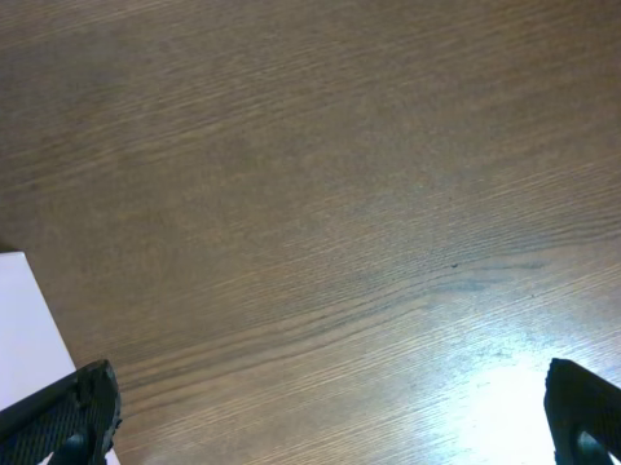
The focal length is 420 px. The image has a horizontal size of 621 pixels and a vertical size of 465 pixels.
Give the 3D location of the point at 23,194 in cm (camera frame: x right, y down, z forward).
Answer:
(-20.1, -2.7, 29.8)

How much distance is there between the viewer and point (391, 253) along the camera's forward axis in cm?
31.7

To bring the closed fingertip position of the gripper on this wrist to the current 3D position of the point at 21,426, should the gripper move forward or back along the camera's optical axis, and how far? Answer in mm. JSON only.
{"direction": "back", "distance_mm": 28}

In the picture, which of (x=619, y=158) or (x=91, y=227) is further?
(x=619, y=158)

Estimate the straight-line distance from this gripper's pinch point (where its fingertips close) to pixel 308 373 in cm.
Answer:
23.0

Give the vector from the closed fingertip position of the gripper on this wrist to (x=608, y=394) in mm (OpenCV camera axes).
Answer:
(52, -5, -21)

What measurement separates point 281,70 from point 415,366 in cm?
24.5

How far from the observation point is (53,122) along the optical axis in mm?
299

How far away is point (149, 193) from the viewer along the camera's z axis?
0.997 feet

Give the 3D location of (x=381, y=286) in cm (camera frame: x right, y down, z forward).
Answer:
(5.4, 4.1, 31.7)

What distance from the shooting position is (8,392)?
22.7 cm

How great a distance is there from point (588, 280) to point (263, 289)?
259 millimetres

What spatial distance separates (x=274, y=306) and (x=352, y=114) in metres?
0.155

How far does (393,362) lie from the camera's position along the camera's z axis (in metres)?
0.319

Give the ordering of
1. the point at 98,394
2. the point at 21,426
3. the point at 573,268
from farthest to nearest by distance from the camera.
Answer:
1. the point at 573,268
2. the point at 98,394
3. the point at 21,426

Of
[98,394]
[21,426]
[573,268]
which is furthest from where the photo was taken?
[573,268]

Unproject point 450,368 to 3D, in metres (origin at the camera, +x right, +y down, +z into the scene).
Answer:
(0.109, 0.106, 0.322)

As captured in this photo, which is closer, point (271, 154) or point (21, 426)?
point (21, 426)

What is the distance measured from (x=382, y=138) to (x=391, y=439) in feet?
0.755

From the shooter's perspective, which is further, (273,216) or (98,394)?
(273,216)

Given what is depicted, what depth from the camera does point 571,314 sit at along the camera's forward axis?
32.9 cm

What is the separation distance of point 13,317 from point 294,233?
183 mm

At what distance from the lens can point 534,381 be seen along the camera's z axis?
1.076 ft

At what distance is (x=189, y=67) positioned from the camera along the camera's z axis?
305 mm

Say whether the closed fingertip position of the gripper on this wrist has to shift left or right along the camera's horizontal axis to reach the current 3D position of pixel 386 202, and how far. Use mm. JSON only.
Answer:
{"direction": "right", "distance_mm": 55}

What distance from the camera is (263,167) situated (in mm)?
310

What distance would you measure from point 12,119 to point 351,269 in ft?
0.863
